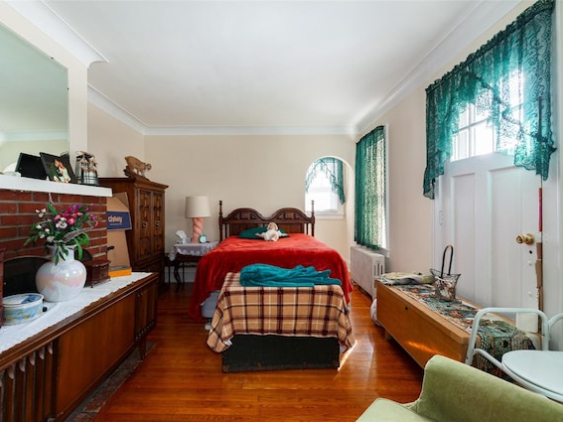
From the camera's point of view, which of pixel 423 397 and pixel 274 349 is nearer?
pixel 423 397

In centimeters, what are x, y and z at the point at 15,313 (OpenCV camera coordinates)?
(-123, 47, 119)

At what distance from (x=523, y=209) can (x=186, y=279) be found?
4.43 metres

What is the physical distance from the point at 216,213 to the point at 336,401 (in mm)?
3540

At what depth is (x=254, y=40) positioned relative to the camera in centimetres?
224

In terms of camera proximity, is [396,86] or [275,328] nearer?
[275,328]

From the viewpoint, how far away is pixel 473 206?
2196 mm

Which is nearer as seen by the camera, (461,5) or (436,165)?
(461,5)

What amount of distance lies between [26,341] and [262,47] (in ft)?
8.21

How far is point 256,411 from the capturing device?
1.66 metres

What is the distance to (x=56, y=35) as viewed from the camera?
196 cm

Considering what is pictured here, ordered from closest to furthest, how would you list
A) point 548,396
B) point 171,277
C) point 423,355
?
point 548,396 → point 423,355 → point 171,277

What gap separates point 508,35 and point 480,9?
0.37 metres

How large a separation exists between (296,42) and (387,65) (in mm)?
1031

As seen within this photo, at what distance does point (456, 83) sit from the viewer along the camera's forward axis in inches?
88.2

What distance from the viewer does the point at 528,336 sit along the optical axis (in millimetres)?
1556

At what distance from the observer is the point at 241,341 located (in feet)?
6.71

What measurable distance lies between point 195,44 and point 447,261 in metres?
2.92

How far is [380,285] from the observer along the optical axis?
2.61 metres

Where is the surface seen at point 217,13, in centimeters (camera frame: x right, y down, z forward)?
(-46, -142, 192)

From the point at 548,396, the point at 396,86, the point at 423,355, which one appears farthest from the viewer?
the point at 396,86

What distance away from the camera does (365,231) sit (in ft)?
13.9

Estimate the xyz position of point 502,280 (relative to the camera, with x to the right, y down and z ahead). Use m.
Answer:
(1.52, 0.48, 1.94)
